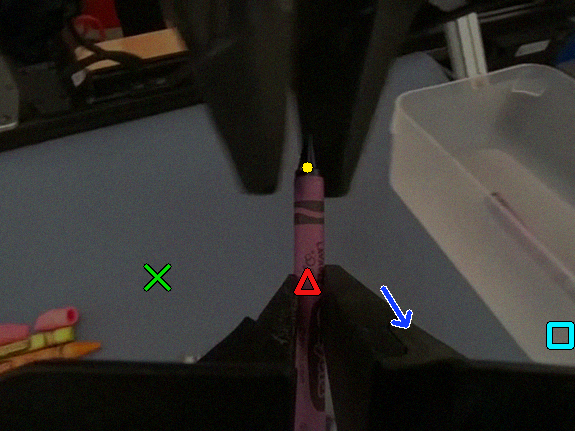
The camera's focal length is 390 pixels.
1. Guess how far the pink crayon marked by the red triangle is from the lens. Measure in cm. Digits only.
9.5
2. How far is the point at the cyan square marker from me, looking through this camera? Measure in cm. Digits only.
18.8
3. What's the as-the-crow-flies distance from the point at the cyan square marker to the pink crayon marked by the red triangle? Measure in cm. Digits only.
15.8
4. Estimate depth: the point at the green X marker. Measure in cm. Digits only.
24.0
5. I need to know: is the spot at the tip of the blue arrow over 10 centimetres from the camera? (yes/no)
no
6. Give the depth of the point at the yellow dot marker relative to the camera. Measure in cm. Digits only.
10.7
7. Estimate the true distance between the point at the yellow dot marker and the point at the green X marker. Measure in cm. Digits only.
16.7
